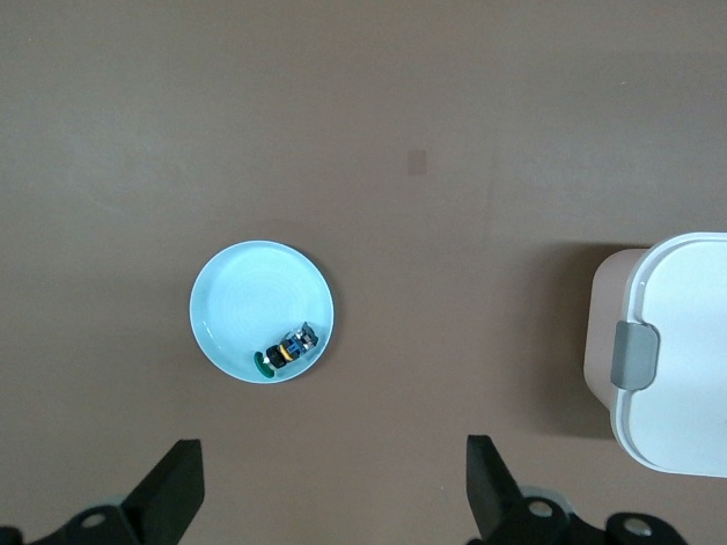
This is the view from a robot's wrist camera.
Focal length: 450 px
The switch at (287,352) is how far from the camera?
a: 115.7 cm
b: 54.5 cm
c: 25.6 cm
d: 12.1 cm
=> b: 54.5 cm
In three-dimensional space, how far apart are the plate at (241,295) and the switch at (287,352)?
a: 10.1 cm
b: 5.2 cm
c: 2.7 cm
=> a: 10.1 cm
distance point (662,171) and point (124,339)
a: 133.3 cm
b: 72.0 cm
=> b: 72.0 cm
